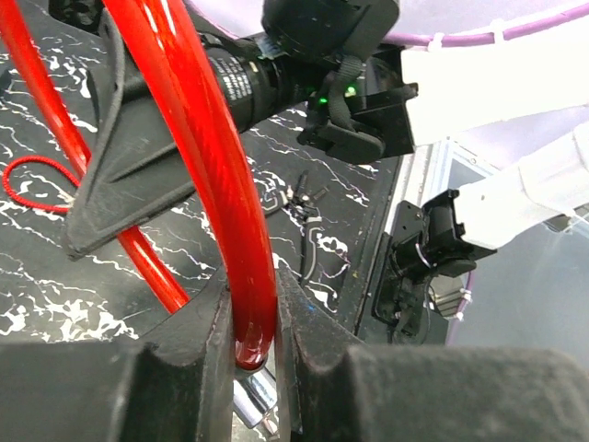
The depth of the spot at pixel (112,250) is 0.434 meters.
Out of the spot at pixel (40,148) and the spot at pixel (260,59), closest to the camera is the spot at pixel (260,59).
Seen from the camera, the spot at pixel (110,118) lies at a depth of 0.192 meters.
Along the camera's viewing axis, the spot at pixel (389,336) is 0.536 meters out.
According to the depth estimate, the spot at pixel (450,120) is 0.286 meters from the camera.
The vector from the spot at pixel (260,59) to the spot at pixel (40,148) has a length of 0.344 meters.
